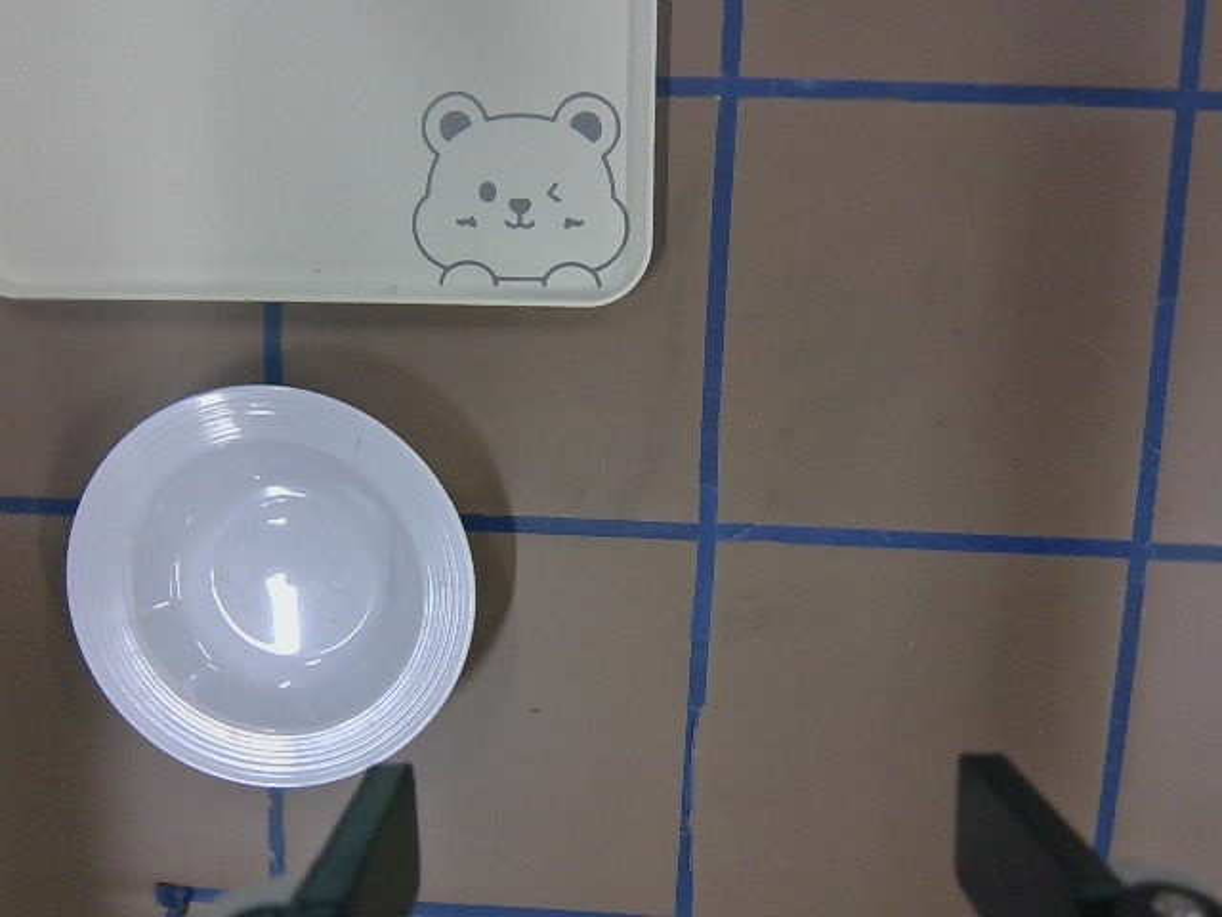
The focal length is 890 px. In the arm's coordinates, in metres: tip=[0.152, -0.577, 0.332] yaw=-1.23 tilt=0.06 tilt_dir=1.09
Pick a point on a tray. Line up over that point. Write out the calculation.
Tray: pixel (230, 136)
Where the gripper would land: (661, 518)
Gap right in the image ≈ -0.228 m
Gap up in the image ≈ 0.212 m
Image right, in the arm's axes = (cos(yaw), sin(yaw)) = (cos(-1.23), sin(-1.23)) = (0.334, -0.942)
Image up, in the arm's axes = (-sin(yaw), cos(yaw)) = (0.942, 0.334)
Move = gap right × image right + gap up × image up = -0.228 × (0.334, -0.942) + 0.212 × (0.942, 0.334) = (0.124, 0.286) m
New position = tip + move = (0.152, -0.577) + (0.124, 0.286) = (0.276, -0.291) m
Distance to move = √(0.124² + 0.286²) = 0.312 m
Lined up before moving (within 0.02 m)? 0.312 ≥ 0.02, so no
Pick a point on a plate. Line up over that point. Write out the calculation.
Plate: pixel (268, 583)
Where the gripper would land: (661, 518)
Gap right in the image ≈ -0.225 m
Gap up in the image ≈ -0.034 m
Image right, in the arm's axes = (cos(yaw), sin(yaw)) = (cos(-1.23), sin(-1.23)) = (0.334, -0.942)
Image up, in the arm's axes = (-sin(yaw), cos(yaw)) = (0.942, 0.334)
Move = gap right × image right + gap up × image up = -0.225 × (0.334, -0.942) + (-0.034) × (0.942, 0.334) = (-0.107, 0.201) m
New position = tip + move = (0.152, -0.577) + (-0.107, 0.201) = (0.045, -0.376) m
Distance to move = √((-0.107)² + 0.201²) = 0.228 m
Lined up before moving (within 0.02 m)? 0.228 ≥ 0.02, so no
